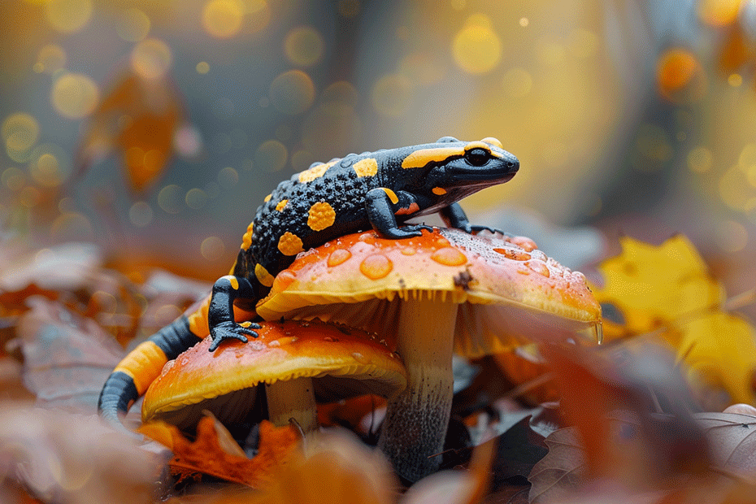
Taking depth into account, the mushroom stem at pixel column 422, row 389 and the salamander at pixel column 310, row 228 are 6.1 centimeters apart.
The mushroom stem at pixel column 422, row 389 sits 17.0 centimeters from the camera.
Relative to the camera, the salamander at pixel column 310, row 228 sits at a depth of 16.6 centimeters.
The distance from the camera to the spot at pixel column 310, row 187 comes out to 17.2 centimeters.
Looking through the camera, the spot at pixel column 346, row 414 is about 20.9 centimeters away.
